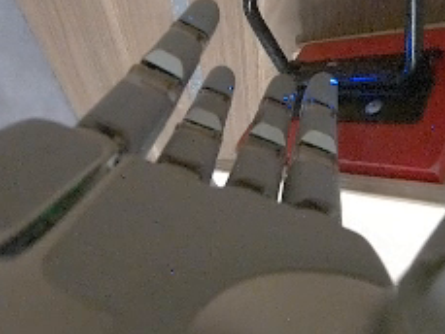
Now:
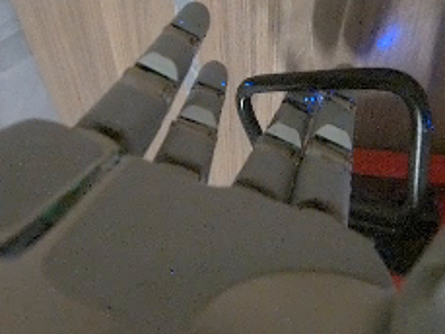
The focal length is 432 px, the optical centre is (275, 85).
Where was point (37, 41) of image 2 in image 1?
out of view
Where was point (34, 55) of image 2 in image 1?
out of view
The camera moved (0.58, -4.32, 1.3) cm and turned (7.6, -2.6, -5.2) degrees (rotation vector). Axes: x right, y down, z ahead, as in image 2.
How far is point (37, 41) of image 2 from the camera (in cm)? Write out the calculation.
In image 1: out of view, so can't triangulate
Depth ≈ 47.5 cm
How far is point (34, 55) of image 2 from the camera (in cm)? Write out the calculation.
In image 1: out of view, so can't triangulate
Depth ≈ 50.6 cm
